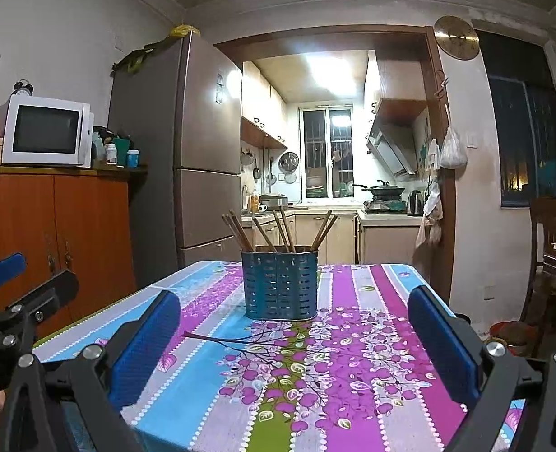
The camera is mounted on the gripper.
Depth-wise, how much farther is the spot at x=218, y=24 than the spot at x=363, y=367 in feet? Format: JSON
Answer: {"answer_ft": 4.4}
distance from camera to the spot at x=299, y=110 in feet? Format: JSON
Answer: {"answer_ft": 12.6}
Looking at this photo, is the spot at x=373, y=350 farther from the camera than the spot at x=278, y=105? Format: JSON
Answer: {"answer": false}
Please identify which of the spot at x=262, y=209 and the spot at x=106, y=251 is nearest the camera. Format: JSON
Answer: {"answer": "spot at x=106, y=251"}
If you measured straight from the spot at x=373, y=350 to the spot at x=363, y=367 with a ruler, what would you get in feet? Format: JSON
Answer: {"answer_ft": 0.2}
